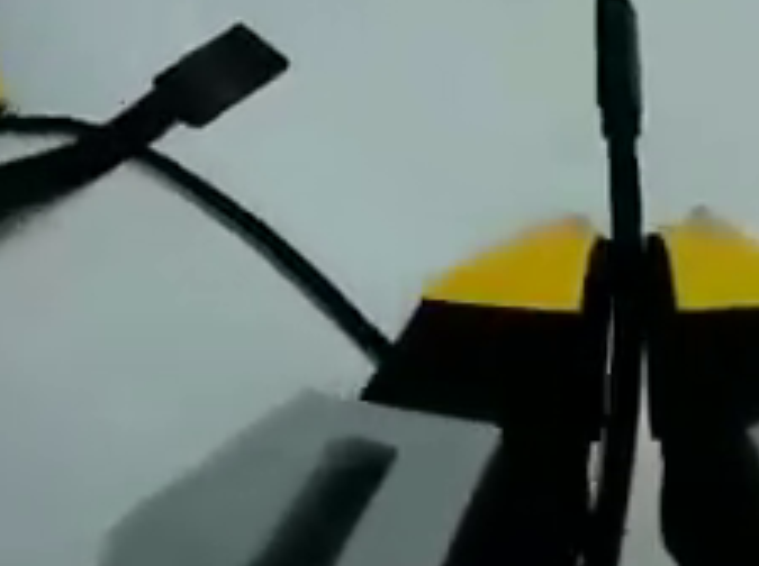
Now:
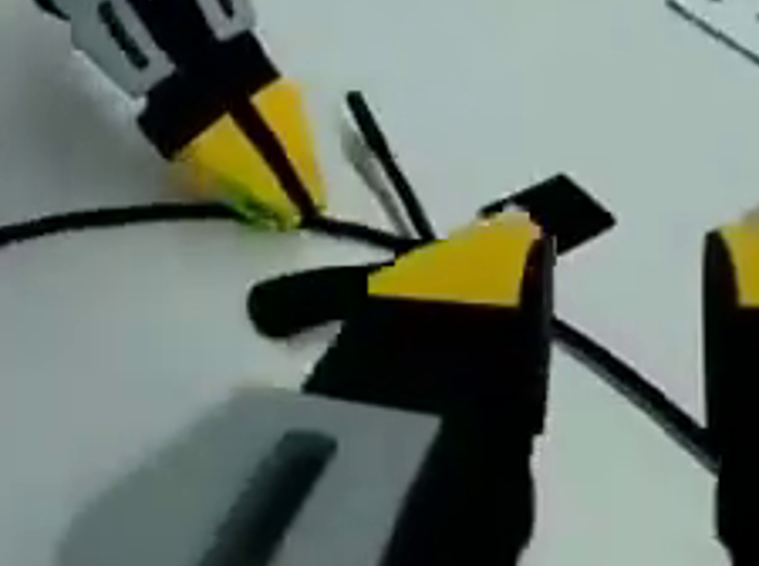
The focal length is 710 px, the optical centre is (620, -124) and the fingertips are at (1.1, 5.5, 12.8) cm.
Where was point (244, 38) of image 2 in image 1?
out of view
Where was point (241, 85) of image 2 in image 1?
out of view
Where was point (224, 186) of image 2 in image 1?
out of view
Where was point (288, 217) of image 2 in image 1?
out of view
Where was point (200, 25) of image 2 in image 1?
out of view
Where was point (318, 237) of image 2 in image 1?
[7, 137]
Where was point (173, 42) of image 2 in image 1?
out of view
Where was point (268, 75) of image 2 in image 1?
out of view
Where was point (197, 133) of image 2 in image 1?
out of view
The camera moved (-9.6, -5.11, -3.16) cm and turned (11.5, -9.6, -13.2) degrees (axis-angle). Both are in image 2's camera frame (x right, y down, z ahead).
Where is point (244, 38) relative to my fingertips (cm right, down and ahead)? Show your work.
In image 1: out of view, so can't triangulate
Estimated depth: about 23.0 cm
Right of the camera: about -13.8 cm
Down from the camera: about 6.0 cm
From the fingertips = (right, down, depth) - fingertips = (-13.8, 6.0, 23.0) - (1.1, 5.5, 12.8) = (-14.9, 0.5, 10.2) cm
Between the fingers? no
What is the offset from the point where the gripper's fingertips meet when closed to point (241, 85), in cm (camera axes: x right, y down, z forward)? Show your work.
In image 1: out of view, so can't triangulate
Estimated depth: about 21.7 cm
Right of the camera: about -13.4 cm
Down from the camera: about 7.4 cm
From the fingertips = (right, down, depth) - fingertips = (-13.4, 7.4, 21.7) - (1.1, 5.5, 12.8) = (-14.5, 1.9, 8.9) cm
Between the fingers? no
